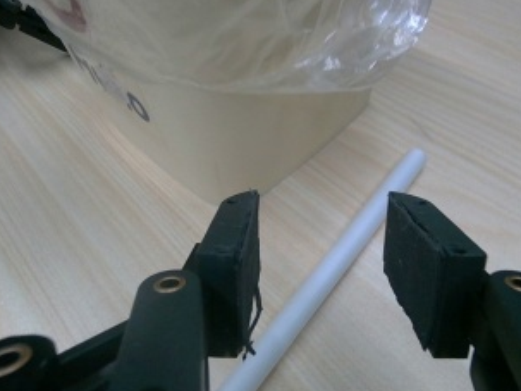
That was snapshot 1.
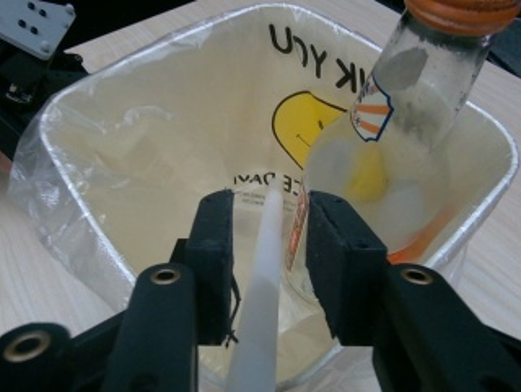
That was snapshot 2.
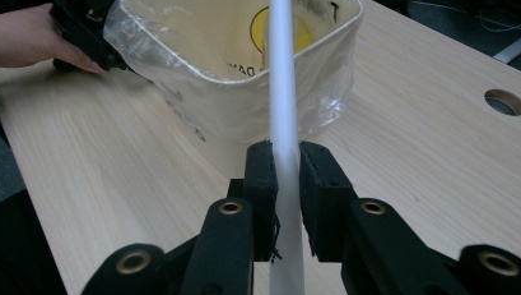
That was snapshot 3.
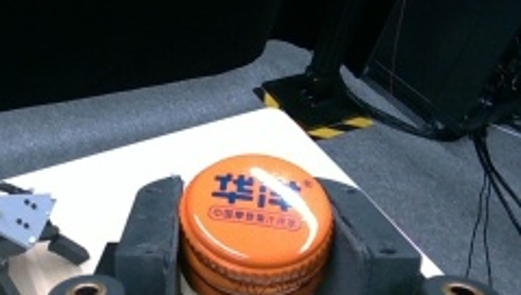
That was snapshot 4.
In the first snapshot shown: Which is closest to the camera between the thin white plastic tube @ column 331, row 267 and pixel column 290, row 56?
pixel column 290, row 56

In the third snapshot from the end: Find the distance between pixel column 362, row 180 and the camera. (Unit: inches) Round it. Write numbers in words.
six inches

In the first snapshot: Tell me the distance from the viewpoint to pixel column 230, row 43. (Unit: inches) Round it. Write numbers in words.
five inches

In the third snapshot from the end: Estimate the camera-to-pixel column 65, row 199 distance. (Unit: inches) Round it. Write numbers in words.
five inches

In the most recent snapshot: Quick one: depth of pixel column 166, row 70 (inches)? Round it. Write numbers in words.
fifty-six inches

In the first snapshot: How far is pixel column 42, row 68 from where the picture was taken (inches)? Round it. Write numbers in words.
eleven inches

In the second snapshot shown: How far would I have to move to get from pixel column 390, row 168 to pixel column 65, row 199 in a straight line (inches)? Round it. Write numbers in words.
five inches

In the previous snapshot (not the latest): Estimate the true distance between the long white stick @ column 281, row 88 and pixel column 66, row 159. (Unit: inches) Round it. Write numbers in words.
eleven inches

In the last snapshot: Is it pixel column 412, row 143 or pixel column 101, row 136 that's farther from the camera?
pixel column 412, row 143

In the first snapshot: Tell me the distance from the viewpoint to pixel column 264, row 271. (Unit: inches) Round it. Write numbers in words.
seven inches

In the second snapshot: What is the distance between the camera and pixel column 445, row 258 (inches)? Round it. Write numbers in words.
five inches

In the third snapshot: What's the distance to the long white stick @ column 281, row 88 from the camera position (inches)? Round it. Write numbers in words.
five inches

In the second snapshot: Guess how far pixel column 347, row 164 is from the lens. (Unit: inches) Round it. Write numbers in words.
six inches

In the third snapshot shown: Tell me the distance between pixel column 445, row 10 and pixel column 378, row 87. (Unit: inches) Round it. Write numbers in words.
seventy-one inches

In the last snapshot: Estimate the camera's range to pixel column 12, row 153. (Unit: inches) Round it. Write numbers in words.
fifty-five inches

